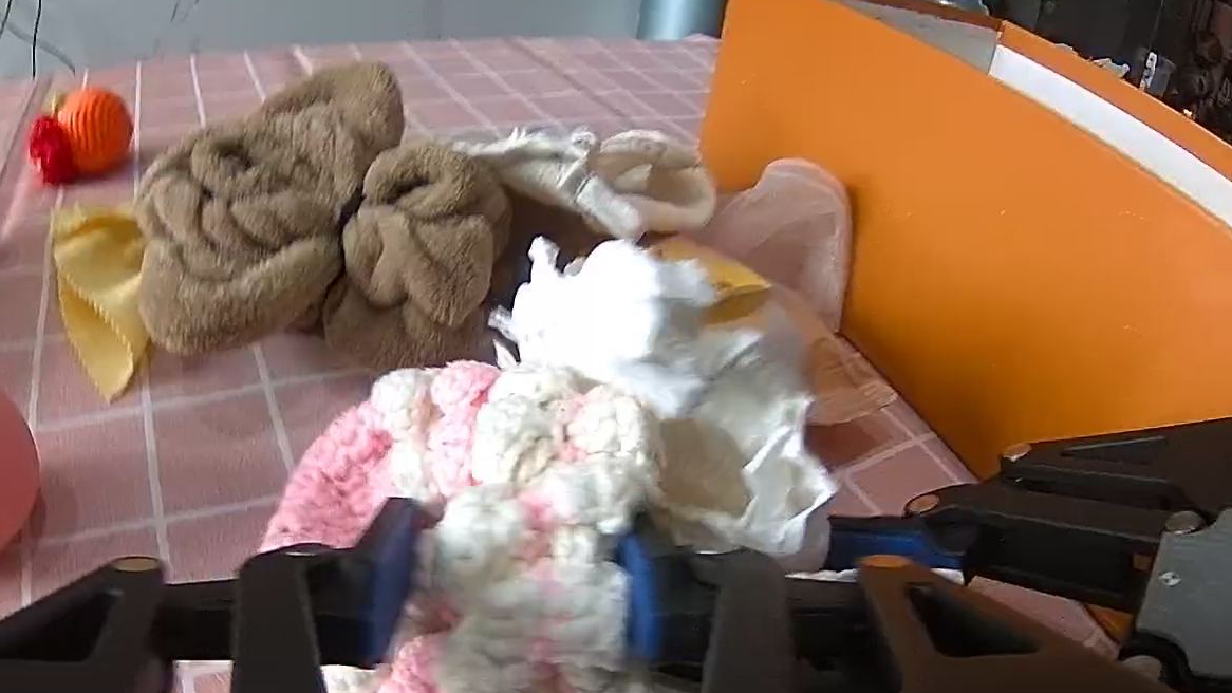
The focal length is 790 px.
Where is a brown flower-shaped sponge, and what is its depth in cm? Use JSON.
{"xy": [429, 231], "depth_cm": 22.4}
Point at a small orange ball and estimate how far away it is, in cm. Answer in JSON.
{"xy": [94, 117], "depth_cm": 33.5}
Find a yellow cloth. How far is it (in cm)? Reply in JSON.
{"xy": [94, 246], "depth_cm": 27.4}
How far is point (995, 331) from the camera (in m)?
0.22
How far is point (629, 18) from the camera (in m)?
1.68
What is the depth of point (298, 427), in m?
0.23
